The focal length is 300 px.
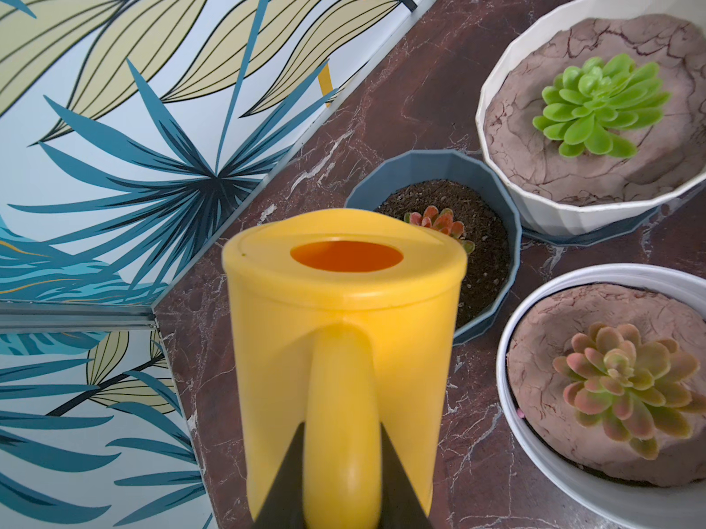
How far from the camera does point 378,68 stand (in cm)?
40.7

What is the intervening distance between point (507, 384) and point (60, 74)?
0.458 m

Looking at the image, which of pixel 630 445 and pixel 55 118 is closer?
pixel 630 445

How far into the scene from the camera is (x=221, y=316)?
0.461 metres

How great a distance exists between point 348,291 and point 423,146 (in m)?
0.328

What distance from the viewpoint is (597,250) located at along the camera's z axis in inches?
11.12

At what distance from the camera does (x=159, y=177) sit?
0.389 meters

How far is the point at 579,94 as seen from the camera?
19.3 cm

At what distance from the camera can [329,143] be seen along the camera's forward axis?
16.64 inches

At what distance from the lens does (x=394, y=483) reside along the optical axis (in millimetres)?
61

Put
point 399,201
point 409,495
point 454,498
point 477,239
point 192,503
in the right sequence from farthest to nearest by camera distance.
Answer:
point 192,503, point 454,498, point 399,201, point 477,239, point 409,495

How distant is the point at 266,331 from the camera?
90 mm

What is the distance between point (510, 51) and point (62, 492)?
634 millimetres

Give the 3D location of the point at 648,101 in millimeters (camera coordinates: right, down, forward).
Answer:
(176, -92, 188)

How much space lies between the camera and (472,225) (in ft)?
0.797

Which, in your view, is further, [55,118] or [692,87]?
[55,118]

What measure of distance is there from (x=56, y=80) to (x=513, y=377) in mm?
458

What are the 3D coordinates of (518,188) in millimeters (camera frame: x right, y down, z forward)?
(106, -46, 197)

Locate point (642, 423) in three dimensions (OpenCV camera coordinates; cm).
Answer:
(15.3, 7.9, 16.7)

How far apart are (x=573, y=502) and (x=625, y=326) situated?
178 millimetres

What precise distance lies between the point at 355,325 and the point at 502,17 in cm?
41.9

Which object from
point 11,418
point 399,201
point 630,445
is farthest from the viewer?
point 11,418

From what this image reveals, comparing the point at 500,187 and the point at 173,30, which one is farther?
the point at 173,30
